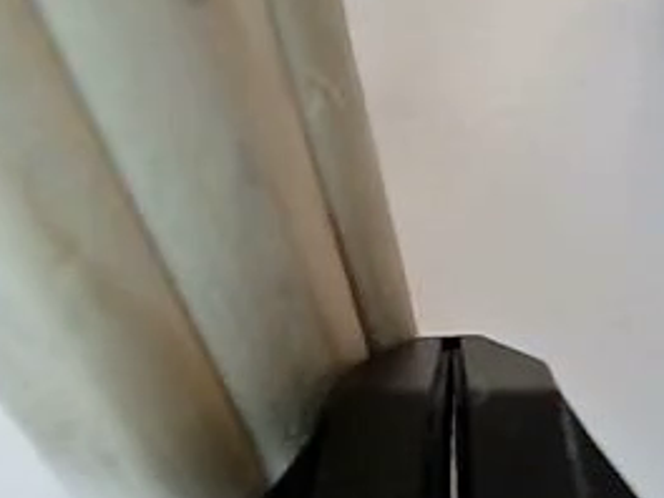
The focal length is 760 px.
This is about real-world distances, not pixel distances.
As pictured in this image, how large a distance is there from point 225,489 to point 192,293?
2.3 cm

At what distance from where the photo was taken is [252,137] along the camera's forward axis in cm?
6.9

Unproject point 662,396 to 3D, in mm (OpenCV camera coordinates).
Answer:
(55, 25, 120)

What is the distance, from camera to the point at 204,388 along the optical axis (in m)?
0.074

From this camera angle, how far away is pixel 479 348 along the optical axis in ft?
0.286

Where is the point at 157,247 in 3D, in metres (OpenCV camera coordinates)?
(-0.015, 0.000, 0.068)

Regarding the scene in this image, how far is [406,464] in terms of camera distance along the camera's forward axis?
0.069 meters

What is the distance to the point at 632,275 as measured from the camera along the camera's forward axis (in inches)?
5.38

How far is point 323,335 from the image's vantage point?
0.078 m

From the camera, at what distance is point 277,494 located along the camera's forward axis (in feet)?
0.226

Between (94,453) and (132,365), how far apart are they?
0.010m

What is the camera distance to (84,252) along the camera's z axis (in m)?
0.064

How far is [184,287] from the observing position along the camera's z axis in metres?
0.070

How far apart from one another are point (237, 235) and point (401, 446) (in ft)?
0.082

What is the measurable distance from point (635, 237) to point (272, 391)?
9.2 cm

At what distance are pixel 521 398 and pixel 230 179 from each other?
0.036m

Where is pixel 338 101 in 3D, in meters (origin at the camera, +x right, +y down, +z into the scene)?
(0.001, -0.014, 0.074)

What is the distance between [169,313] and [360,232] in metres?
0.020
